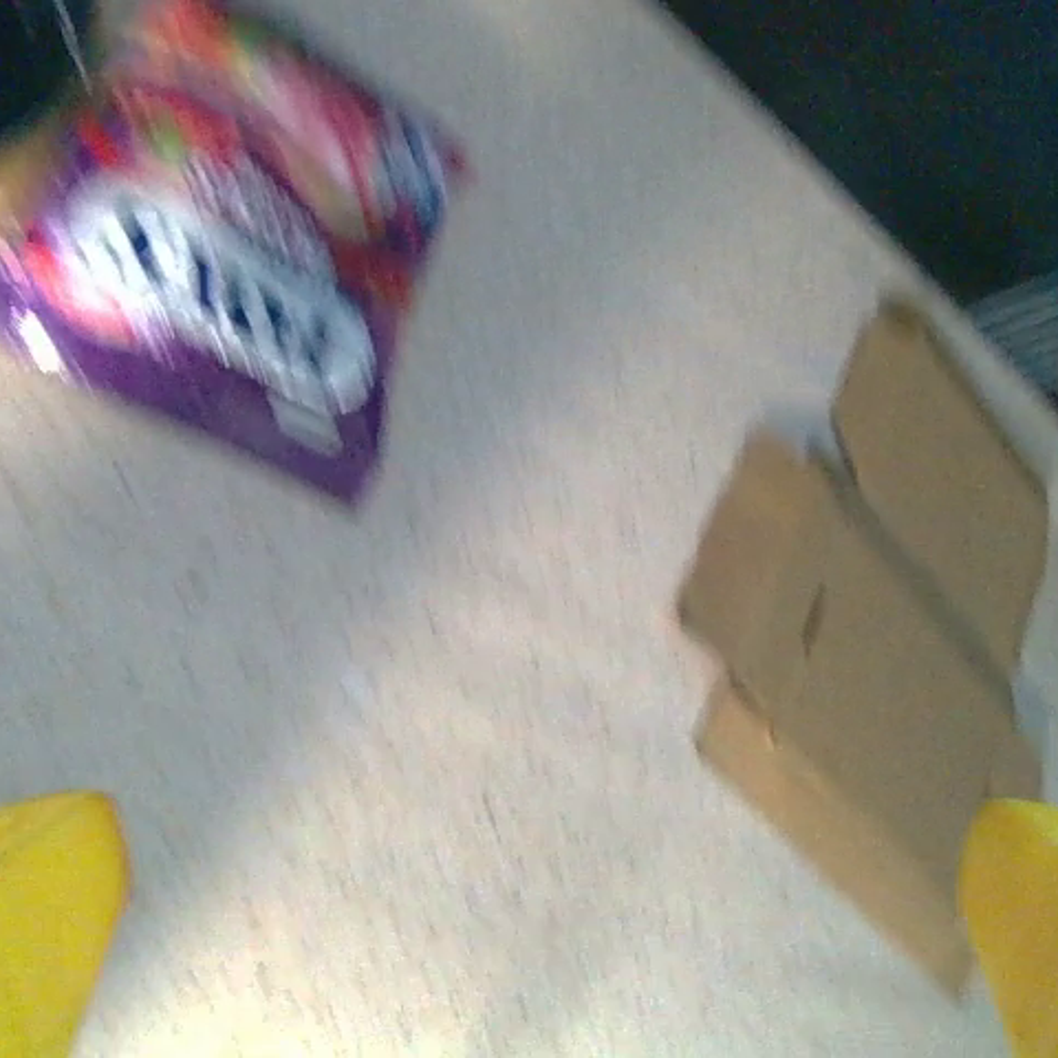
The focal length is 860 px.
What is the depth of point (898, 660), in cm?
50.9
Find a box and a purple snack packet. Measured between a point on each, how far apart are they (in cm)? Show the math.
Box: pixel (858, 594), depth ~ 49.8 cm
Purple snack packet: pixel (214, 263), depth ~ 26.7 cm
Difference across the image ~ 31.5 cm
Depth difference = 49.8 - 26.7 = 23.1 cm
Distance = sqrt(difference across the image**2 + depth difference**2) = sqrt(31.5**2 + 23.1**2) = 39.1 cm
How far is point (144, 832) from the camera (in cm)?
25.3
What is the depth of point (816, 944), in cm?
43.0
